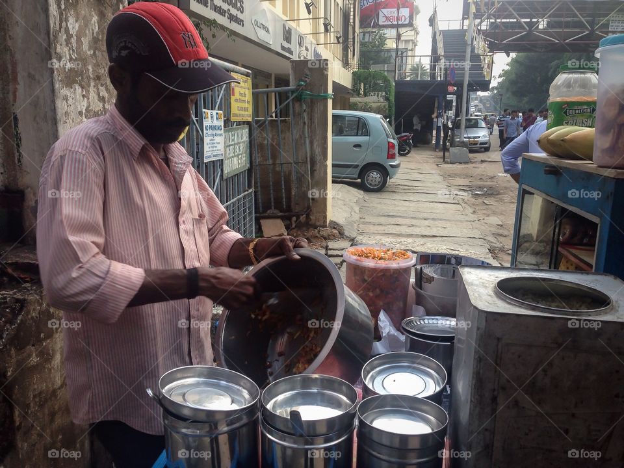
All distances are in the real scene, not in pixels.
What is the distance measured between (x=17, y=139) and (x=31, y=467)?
1.53 meters

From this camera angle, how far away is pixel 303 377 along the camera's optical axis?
130 centimetres

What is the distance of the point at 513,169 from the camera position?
191 inches

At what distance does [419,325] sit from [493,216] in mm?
8860

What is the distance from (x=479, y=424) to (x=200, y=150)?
336 cm

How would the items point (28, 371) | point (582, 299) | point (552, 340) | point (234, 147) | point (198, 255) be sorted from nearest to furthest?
point (552, 340)
point (582, 299)
point (198, 255)
point (28, 371)
point (234, 147)

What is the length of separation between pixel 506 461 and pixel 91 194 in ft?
4.33

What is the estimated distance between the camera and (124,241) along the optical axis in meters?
1.50

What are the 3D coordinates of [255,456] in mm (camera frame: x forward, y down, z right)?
(1173, 551, -141)

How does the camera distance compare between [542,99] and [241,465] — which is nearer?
[241,465]

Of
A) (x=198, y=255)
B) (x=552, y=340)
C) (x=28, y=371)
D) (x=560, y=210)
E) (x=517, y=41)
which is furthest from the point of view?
(x=517, y=41)

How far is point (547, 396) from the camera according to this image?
1.09 meters

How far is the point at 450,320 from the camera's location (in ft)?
6.93

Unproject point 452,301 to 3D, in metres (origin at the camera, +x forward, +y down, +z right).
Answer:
(2.31, 0.33, 0.69)

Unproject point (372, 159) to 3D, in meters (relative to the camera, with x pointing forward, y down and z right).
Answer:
(11.68, -1.84, 1.50)

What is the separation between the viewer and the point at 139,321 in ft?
5.16

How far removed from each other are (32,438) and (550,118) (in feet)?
10.8

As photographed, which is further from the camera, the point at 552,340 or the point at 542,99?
the point at 542,99

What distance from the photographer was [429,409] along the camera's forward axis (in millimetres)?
1248

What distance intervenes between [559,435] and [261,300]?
106 centimetres

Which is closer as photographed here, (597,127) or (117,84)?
(117,84)

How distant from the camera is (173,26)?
1479 millimetres

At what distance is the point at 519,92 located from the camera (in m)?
52.0
